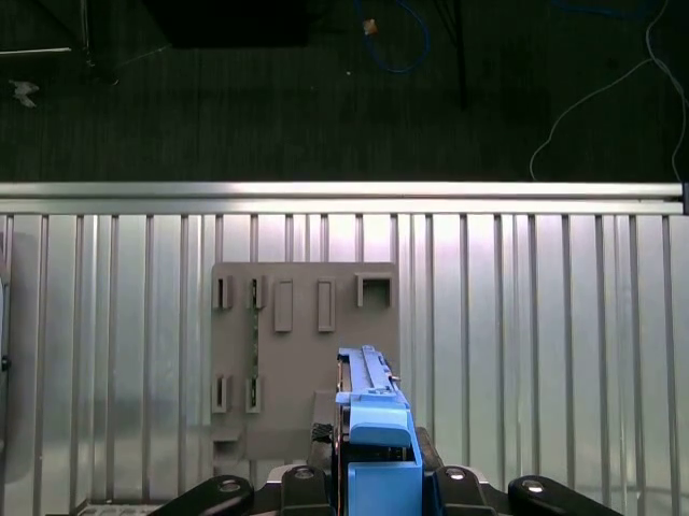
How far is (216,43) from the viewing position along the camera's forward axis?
4.259ft

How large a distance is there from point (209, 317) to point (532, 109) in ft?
4.113

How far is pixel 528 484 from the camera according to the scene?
10.4 centimetres

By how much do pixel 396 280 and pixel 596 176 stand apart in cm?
116.1

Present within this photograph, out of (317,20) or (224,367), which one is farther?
(317,20)

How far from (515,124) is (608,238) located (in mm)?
952

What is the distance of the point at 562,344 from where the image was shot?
48.6cm

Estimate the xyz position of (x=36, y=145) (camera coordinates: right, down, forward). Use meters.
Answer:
(-0.947, -0.362, 1.291)

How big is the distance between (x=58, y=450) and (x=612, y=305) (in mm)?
648

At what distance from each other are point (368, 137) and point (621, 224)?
0.921 meters

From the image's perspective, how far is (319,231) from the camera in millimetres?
483

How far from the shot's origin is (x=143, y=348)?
1.555 ft

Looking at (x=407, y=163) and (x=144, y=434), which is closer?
(x=144, y=434)

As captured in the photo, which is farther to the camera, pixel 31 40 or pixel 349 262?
pixel 31 40

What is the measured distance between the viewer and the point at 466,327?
1.590 ft

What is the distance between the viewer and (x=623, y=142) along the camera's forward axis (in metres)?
1.335

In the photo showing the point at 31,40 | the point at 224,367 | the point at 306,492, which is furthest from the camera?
the point at 31,40

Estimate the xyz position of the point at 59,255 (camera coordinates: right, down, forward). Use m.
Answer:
(-0.322, -0.009, 0.476)

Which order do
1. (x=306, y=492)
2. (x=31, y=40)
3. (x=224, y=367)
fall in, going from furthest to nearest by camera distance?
(x=31, y=40) → (x=224, y=367) → (x=306, y=492)

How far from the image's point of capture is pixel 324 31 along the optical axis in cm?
131.6

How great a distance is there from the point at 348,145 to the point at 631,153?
2.945 feet

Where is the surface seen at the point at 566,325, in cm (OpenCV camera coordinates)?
(25.6, 7.1, 48.8)

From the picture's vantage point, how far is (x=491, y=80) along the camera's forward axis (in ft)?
4.353
